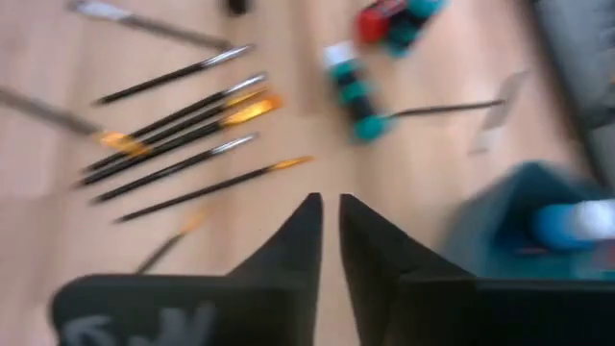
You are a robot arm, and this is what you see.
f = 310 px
Projected onto the approach axis, the distance from the fingertips to the white cap at (340, 52) comes to 9.9 inches.
The white cap at (340, 52) is positioned to the gripper's right.
